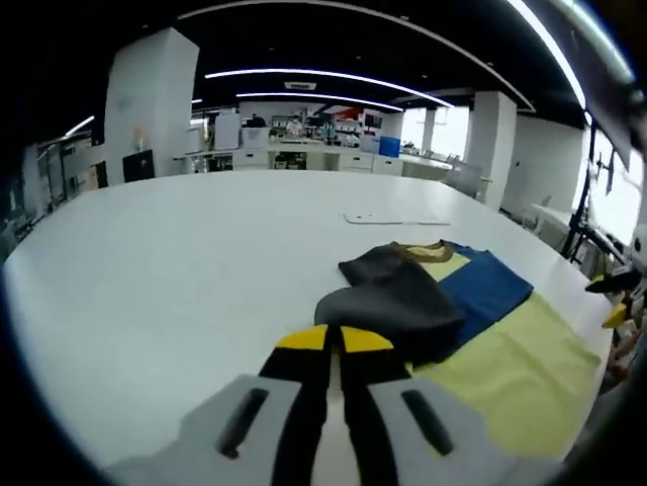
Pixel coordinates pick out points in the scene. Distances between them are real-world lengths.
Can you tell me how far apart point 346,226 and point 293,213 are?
133mm

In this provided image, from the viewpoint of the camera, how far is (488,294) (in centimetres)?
26.7

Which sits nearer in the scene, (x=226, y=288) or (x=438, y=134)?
(x=226, y=288)

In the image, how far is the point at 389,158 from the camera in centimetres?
232.2

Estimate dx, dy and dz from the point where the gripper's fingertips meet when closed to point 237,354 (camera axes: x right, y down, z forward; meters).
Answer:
(-0.092, 0.065, 0.050)

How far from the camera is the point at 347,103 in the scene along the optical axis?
18.951 feet

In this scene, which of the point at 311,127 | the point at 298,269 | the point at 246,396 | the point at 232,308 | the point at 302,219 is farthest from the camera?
the point at 311,127

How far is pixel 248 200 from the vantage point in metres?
0.548

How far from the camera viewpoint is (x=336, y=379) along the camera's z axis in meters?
0.161

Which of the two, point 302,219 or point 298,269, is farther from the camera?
point 302,219

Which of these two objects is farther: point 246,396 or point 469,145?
point 469,145

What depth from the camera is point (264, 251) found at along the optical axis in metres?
0.336

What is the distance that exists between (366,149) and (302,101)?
4387 millimetres

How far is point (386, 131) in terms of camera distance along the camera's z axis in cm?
604.1

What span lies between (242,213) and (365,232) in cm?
28.9

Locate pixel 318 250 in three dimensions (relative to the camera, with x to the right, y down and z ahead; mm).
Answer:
(-21, 19, 354)

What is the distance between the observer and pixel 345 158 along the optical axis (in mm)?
2256

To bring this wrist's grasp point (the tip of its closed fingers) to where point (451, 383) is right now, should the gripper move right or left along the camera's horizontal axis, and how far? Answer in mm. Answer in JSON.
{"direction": "right", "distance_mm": 118}

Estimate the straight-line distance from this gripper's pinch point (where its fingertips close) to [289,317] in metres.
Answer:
0.114

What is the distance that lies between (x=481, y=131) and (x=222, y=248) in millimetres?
4594

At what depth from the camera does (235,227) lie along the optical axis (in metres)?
0.408

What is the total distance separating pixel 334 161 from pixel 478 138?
3122 millimetres

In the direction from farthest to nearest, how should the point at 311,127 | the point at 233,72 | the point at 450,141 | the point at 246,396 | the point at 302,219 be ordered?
1. the point at 311,127
2. the point at 450,141
3. the point at 233,72
4. the point at 302,219
5. the point at 246,396

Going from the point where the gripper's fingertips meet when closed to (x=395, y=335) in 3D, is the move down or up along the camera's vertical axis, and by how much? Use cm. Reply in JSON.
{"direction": "down", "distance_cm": 2.4}

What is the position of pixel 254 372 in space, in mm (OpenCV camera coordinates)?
(-72, 122, 159)

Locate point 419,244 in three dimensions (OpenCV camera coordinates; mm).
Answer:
(173, 11, 398)

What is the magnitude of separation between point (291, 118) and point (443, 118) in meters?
4.461
